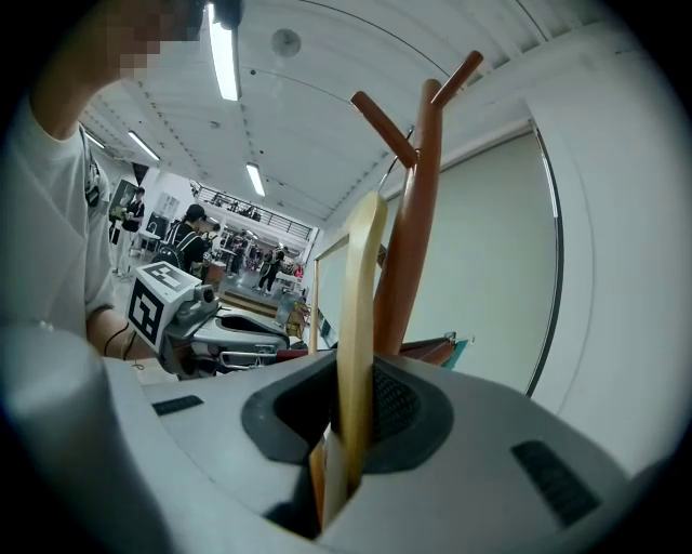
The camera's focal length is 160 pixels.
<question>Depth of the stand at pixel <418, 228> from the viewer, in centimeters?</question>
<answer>approx. 12.8 centimeters</answer>
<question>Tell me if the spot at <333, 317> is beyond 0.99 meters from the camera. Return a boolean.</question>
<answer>true</answer>
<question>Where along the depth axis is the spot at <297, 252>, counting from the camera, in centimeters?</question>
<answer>approx. 564.5 centimeters</answer>
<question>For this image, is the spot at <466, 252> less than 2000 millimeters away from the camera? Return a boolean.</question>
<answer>true</answer>
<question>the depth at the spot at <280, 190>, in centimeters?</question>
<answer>approx. 339.2 centimeters</answer>
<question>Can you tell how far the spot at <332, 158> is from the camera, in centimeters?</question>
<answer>approx. 199.7 centimeters</answer>
